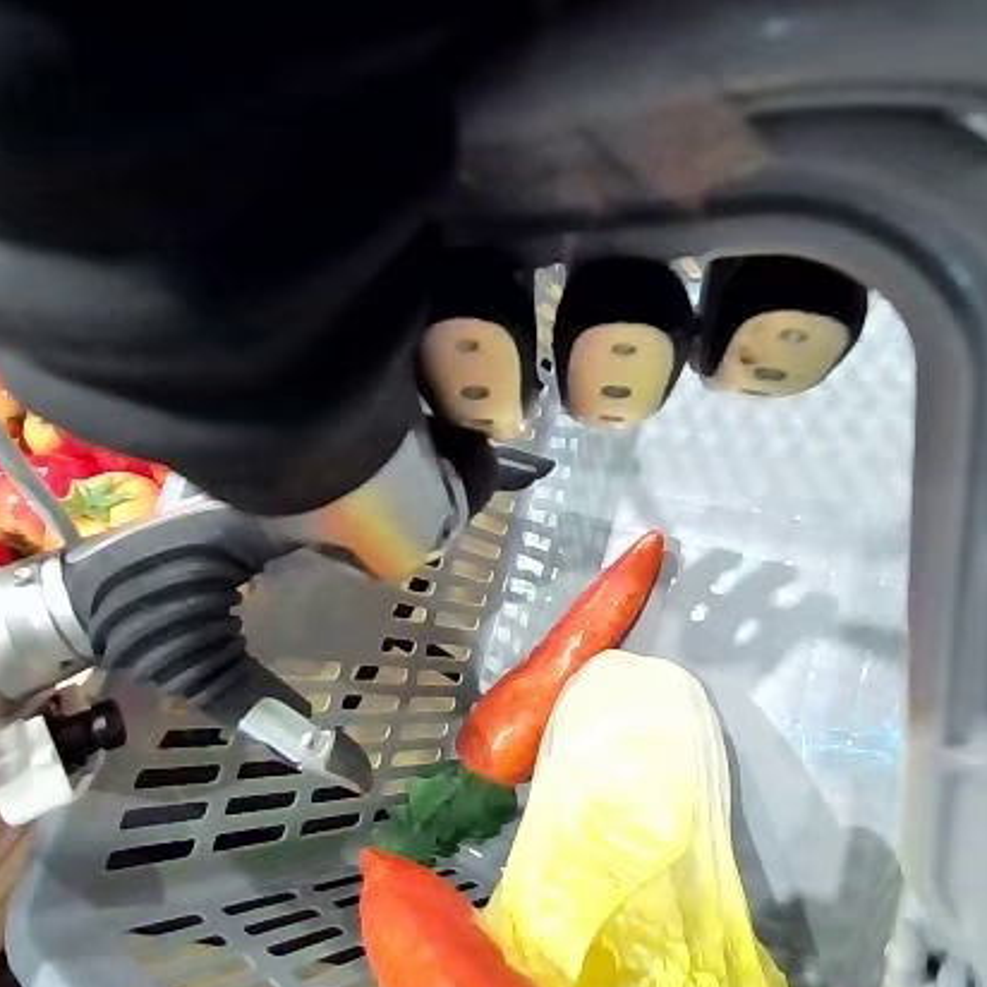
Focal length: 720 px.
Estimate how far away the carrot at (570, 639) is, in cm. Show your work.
True size ≈ 13.9 cm
Edges: (480, 775), (637, 540)
Size in pixels = √((637 - 480)² + (775 - 540)²) = 283 px
Depth = focal length · true size / size in pixels = 720 · 13.9 / 283 = 35.4 cm
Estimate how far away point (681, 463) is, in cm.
41.1
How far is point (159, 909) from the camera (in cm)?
26.9
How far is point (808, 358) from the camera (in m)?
0.090
